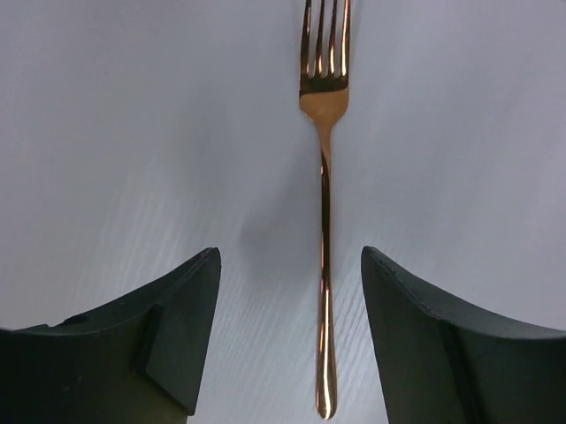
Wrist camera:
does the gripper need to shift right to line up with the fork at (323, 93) Yes
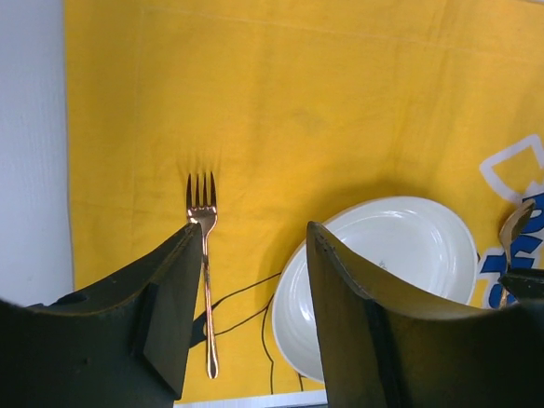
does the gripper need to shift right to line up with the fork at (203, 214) No
